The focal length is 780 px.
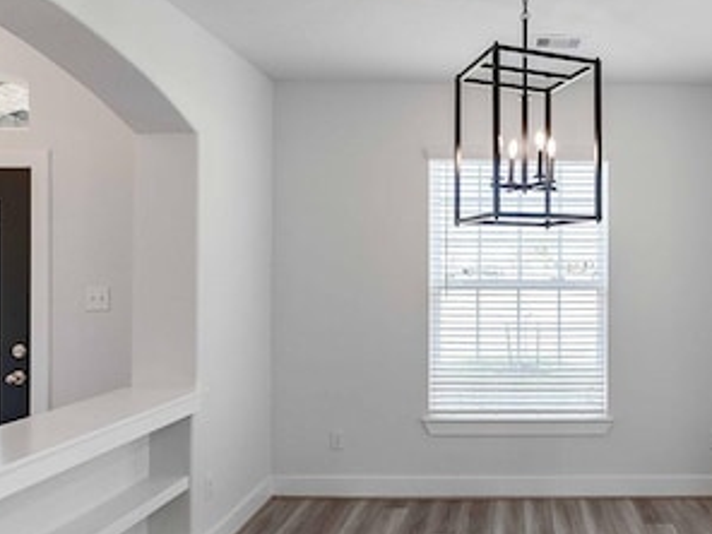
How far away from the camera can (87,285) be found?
4533 millimetres

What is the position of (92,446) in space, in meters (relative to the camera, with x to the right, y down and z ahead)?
(-0.96, 0.67, 3.19)

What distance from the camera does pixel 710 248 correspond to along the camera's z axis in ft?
15.3

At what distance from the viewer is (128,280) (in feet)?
14.7

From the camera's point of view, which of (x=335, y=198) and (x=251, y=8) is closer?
(x=251, y=8)

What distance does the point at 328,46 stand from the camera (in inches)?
168

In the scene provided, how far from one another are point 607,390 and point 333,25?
9.12 ft

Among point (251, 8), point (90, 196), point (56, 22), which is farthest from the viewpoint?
point (90, 196)

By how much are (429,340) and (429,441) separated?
0.65 m

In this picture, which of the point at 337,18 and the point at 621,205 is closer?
the point at 337,18

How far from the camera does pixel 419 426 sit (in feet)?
16.5

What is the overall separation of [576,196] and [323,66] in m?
1.76

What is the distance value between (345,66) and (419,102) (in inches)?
23.0

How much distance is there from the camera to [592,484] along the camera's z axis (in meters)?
4.79

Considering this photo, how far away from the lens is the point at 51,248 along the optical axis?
4.57 m

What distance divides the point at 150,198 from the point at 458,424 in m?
2.29

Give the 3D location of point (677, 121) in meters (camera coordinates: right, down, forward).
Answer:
(2.06, -0.94, 4.70)

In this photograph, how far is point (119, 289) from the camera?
450 centimetres

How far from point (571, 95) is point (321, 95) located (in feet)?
5.27

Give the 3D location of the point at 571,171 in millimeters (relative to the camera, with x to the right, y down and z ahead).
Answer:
(1388, -616, 4844)

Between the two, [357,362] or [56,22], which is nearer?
[56,22]

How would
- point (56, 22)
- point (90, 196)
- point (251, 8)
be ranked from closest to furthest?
point (56, 22) < point (251, 8) < point (90, 196)

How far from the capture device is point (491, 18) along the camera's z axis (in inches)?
141
